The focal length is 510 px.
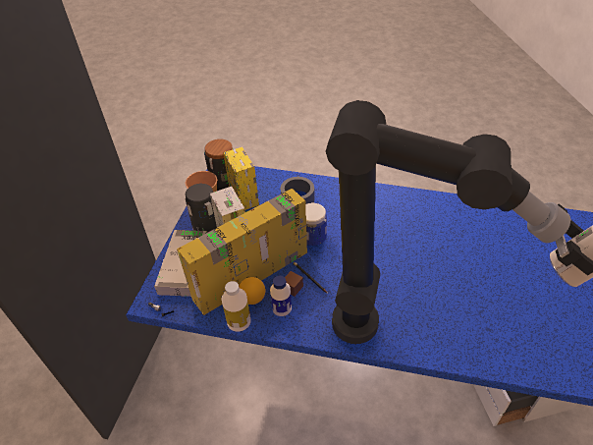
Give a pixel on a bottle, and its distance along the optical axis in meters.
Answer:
(281, 297), 1.196 meters

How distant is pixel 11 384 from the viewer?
7.179ft

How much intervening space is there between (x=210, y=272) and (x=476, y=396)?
140.7cm

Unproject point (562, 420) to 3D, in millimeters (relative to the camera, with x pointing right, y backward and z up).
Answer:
(1045, -1972, -781)

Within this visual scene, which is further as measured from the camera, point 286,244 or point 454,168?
point 286,244

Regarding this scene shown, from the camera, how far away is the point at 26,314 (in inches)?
57.16

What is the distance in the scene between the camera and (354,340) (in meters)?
1.18

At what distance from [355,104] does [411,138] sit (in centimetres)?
10.7

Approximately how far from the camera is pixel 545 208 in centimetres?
82.9

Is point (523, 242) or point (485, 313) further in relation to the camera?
point (523, 242)

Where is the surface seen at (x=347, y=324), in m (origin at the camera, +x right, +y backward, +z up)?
(0.117, -1.186, -0.236)

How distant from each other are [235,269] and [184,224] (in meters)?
0.32

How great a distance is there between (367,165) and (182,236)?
2.399ft

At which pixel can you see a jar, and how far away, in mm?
(315, 224), 1345 mm

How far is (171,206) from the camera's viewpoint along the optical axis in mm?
2884

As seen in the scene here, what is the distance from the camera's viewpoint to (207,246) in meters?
1.15

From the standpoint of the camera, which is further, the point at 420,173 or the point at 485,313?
the point at 485,313

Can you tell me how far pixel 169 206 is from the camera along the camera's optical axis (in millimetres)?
2884

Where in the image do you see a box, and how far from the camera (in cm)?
[242, 177], 141.9 cm

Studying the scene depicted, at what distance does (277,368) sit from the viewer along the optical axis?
2.18 metres
